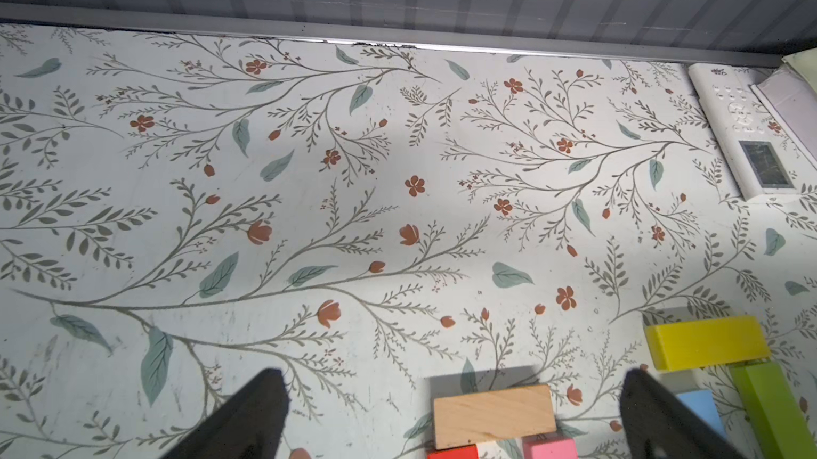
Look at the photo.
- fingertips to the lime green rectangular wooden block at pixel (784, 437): right 22.5 cm, down 16.5 cm and forward 8.0 cm
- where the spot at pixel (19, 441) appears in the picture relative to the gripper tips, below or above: below
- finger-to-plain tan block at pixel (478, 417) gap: 14.7 cm
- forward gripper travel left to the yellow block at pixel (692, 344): 12.0 cm
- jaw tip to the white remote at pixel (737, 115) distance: 42.0 cm
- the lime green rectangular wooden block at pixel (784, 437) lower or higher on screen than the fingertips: lower
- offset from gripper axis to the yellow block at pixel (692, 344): right 17.4 cm and down 12.8 cm
